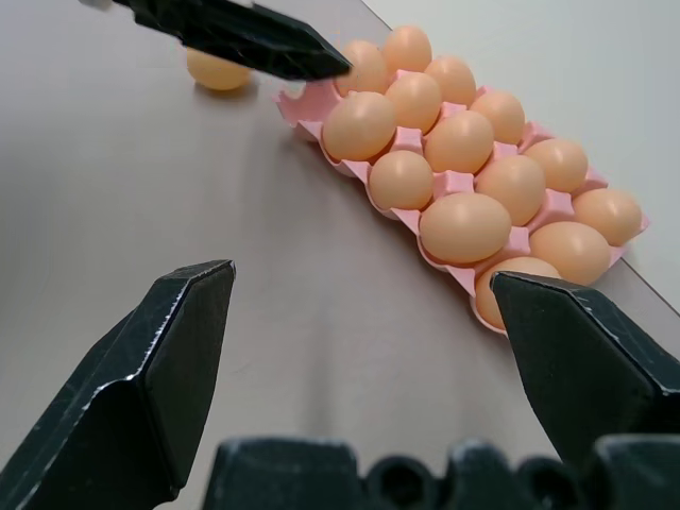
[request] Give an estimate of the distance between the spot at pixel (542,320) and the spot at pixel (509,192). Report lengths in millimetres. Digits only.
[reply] 183
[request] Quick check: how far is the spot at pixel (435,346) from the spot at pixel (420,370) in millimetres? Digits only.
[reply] 17
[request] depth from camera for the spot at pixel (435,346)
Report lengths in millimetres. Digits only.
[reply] 238
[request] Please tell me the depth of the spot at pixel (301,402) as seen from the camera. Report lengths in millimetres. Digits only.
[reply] 214
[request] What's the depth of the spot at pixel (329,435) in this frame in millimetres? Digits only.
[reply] 207
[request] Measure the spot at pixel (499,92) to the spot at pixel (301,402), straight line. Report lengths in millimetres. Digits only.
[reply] 237
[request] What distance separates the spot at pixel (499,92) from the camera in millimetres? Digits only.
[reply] 284
